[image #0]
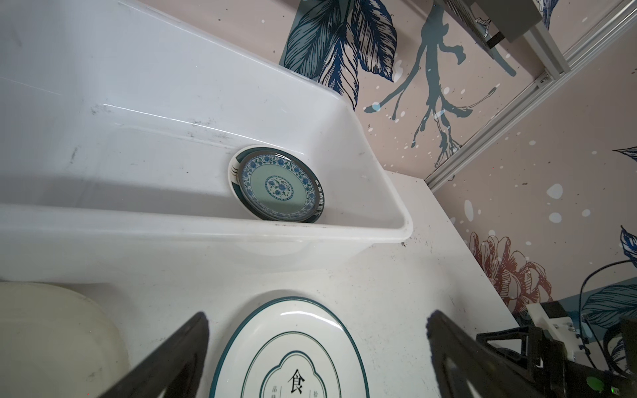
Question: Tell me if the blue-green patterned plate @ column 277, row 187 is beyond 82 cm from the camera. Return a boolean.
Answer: false

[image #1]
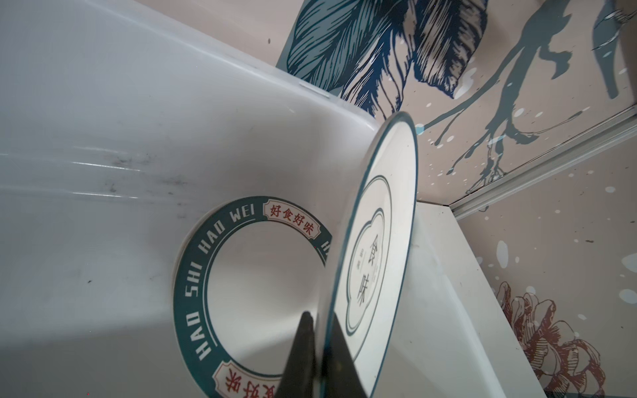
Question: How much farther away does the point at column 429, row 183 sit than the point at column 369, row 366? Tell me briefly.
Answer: The point at column 429, row 183 sits 37.6 cm further back.

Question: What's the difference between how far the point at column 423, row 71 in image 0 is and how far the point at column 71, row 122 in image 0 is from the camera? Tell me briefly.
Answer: Roughly 21.6 cm farther from the camera.

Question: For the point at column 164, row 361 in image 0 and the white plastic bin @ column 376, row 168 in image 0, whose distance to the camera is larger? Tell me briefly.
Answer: The more distant is the white plastic bin @ column 376, row 168 in image 0.

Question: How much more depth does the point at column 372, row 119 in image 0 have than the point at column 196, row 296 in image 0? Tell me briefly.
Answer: Something like 30.7 cm.

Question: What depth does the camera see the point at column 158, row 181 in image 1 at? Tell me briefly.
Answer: Around 23.8 cm.

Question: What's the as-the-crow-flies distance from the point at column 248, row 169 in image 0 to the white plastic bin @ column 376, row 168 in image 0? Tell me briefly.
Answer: 21.5 cm or so.

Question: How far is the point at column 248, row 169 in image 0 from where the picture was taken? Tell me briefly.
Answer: 38.9 cm from the camera.

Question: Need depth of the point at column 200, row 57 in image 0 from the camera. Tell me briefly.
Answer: 33.5 cm or so.

